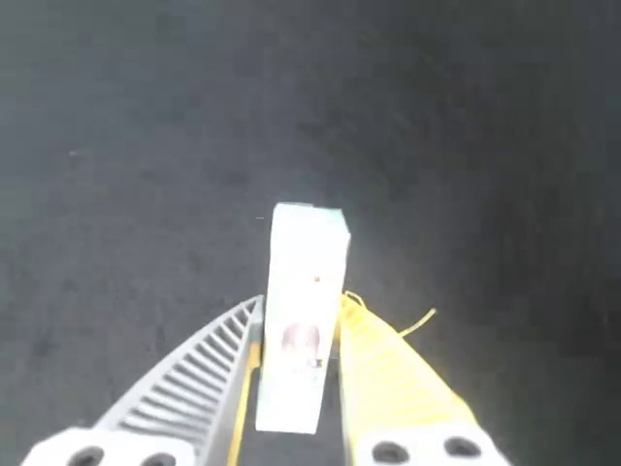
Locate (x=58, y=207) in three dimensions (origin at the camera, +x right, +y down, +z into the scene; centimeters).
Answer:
(-13.0, -1.1, 23.8)

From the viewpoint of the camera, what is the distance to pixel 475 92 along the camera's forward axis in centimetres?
23.2

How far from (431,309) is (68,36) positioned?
246 millimetres

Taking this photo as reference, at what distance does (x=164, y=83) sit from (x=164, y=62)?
0.42 inches

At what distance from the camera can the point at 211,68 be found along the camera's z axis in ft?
0.757

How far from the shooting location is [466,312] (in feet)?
0.819

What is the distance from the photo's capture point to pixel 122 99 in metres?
0.235

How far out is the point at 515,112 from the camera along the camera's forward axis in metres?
0.232

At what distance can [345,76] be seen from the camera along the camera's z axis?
0.234 meters

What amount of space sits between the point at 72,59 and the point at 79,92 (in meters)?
0.017

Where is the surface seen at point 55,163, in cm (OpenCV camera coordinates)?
(-13.1, -3.4, 23.7)

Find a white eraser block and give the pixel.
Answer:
[306,292]

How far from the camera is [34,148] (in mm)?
238

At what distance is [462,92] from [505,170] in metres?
0.047

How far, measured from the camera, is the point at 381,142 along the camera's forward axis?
240mm
